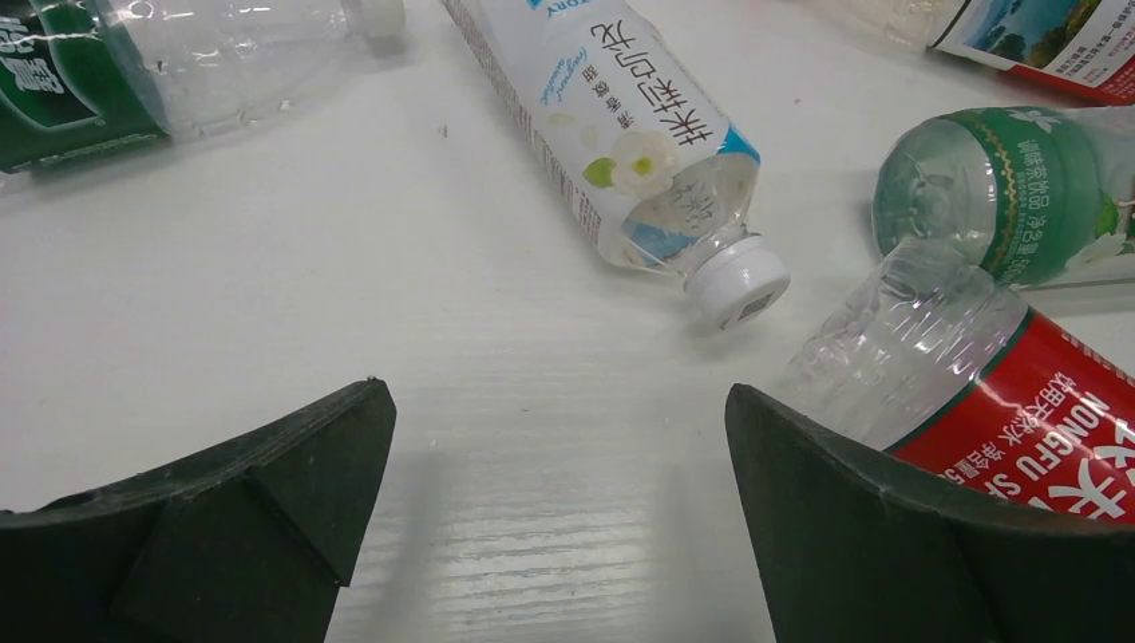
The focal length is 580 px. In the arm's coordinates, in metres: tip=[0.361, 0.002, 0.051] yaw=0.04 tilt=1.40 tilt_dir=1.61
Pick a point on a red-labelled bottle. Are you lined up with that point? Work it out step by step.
Red-labelled bottle: at (1019, 403)
Spot straight below the gripper: (556, 448)
Offset right in the picture ≈ 0.113 m
Offset up in the picture ≈ -0.005 m, after correcting for the viewing angle (in raw pixels, the point is above the landing spot)
Picture right, in the arm's axes = (cos(yaw), sin(yaw)) = (cos(0.04), sin(0.04)) = (0.999, 0.040)
Picture up, in the arm's axes = (-sin(yaw), cos(yaw)) = (-0.040, 0.999)
Move = offset right × picture right + offset up × picture up = 0.113 × (0.999, 0.040) + (-0.005) × (-0.040, 0.999) = (0.113, 0.000) m
Goal = tip + move = (0.361, 0.002) + (0.113, 0.000) = (0.474, 0.002) m
Length of the move = √(0.113² + 0.000²) = 0.113 m
Lined up (within 0.02 m)? 0.113 ≥ 0.02, so no
